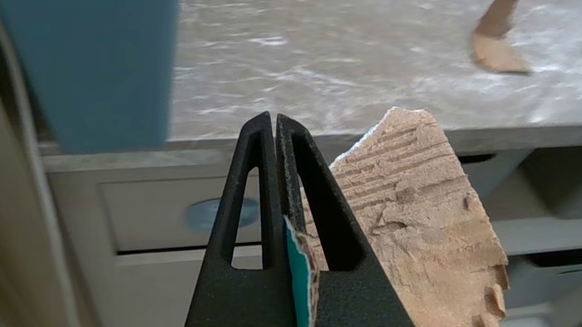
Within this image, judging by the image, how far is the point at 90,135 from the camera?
363 mm

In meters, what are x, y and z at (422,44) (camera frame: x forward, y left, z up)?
(0.571, -0.152, 0.140)

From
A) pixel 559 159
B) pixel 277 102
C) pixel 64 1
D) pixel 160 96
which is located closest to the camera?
pixel 64 1

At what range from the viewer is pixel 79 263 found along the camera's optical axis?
0.619 meters

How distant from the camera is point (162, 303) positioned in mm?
785

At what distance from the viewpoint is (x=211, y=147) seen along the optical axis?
1.400ft

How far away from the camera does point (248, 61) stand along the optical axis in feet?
1.617

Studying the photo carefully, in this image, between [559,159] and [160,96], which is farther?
[559,159]

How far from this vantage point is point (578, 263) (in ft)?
3.661

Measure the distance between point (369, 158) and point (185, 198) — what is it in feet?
1.473

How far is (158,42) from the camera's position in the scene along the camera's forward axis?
30.5 centimetres

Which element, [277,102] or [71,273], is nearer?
[277,102]

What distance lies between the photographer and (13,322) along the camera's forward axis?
53.3cm

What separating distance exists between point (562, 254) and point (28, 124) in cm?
115.0

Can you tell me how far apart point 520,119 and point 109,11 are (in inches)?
16.72

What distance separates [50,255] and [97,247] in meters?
0.109

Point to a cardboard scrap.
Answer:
[419, 243]

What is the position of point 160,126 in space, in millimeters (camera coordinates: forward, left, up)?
(378, 109, 31)
